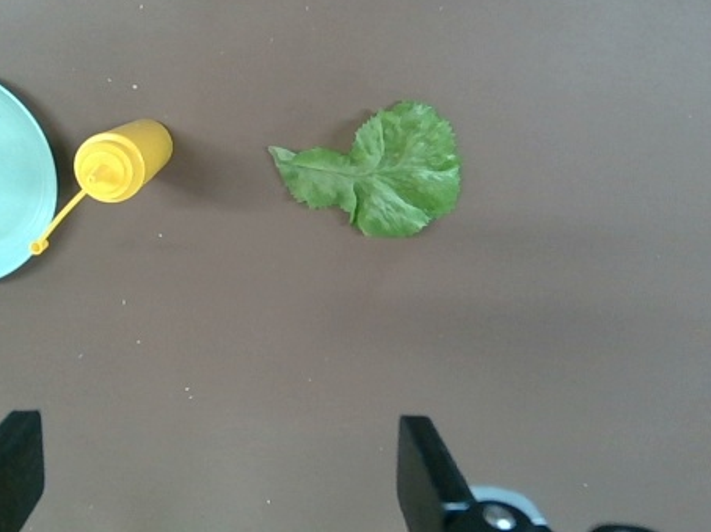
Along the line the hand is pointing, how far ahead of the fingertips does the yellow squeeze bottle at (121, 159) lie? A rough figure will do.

About 24 centimetres.

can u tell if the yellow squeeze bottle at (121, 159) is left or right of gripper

My answer: left.

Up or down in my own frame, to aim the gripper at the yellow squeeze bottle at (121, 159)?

Go up.

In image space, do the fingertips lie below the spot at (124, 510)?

No.

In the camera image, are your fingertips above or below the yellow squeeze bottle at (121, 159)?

The fingertips appear below the yellow squeeze bottle at (121, 159) in the camera image.

